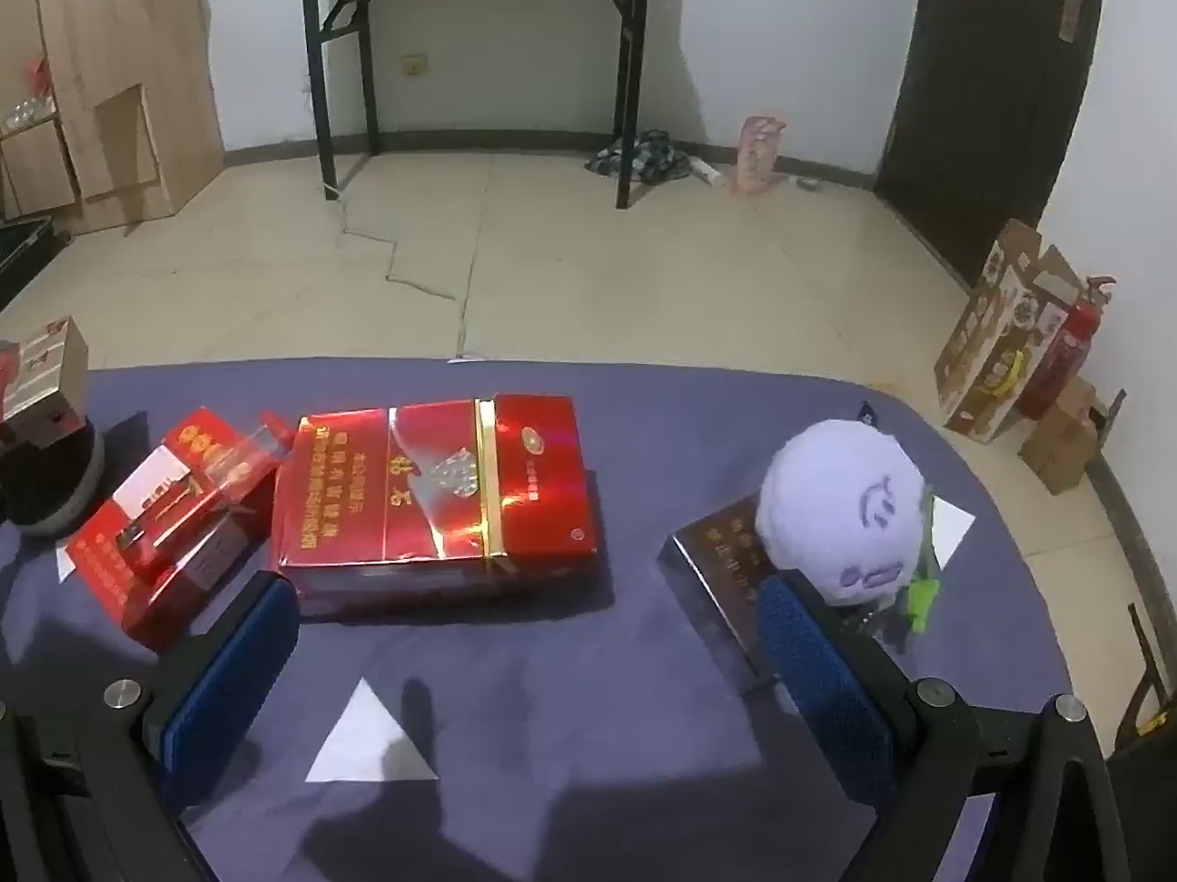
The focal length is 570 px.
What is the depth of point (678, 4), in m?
1.503
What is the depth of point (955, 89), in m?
1.255
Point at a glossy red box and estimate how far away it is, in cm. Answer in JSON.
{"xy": [466, 495], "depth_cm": 16.8}
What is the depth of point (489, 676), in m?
0.186
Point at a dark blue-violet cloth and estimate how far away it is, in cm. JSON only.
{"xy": [618, 810], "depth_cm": 15.0}
